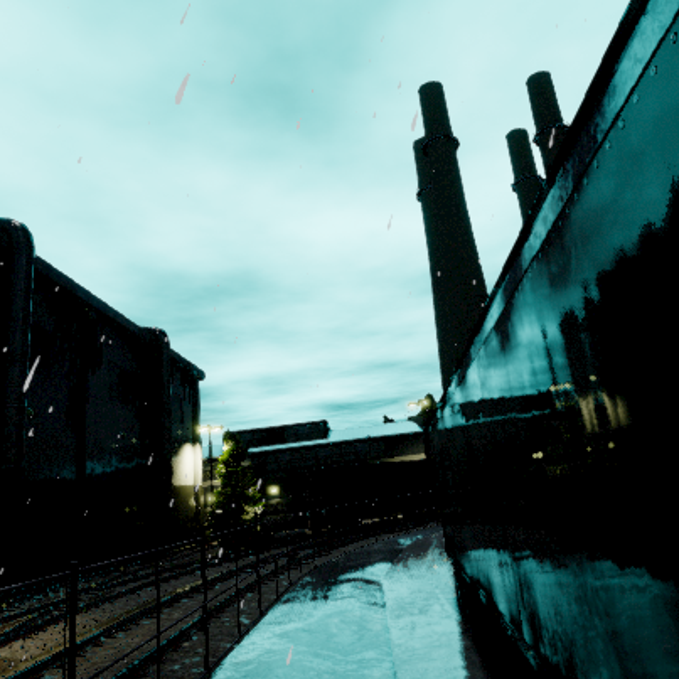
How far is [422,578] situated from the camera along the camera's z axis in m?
14.2

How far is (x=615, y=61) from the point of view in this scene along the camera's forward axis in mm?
1827

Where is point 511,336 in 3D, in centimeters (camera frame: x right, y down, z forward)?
(119, -2, 364)

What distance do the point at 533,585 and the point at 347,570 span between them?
53.8ft

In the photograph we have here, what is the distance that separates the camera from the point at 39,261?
2825 cm

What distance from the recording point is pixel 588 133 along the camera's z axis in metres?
2.01

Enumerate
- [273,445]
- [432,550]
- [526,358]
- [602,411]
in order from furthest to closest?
1. [273,445]
2. [432,550]
3. [526,358]
4. [602,411]

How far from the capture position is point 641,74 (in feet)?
5.25

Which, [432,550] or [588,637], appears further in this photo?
[432,550]

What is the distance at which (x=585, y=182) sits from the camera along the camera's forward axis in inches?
83.6

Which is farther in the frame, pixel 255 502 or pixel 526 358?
pixel 255 502

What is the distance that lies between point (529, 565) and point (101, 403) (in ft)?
115

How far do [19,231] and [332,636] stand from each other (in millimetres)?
23230

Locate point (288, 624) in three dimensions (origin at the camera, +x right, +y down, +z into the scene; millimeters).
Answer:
(-1072, 6222, 11863)

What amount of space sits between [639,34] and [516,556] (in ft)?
13.0

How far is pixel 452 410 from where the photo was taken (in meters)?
7.50

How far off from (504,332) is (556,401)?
1074 millimetres

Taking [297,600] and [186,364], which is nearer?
[297,600]

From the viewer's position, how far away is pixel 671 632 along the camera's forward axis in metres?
1.84

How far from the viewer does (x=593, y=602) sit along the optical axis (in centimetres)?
262

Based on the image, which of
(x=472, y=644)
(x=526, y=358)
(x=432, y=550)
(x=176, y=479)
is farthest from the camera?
(x=176, y=479)

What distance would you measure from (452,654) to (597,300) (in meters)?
7.27

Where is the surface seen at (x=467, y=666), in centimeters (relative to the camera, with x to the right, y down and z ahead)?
(172, 438, 706)
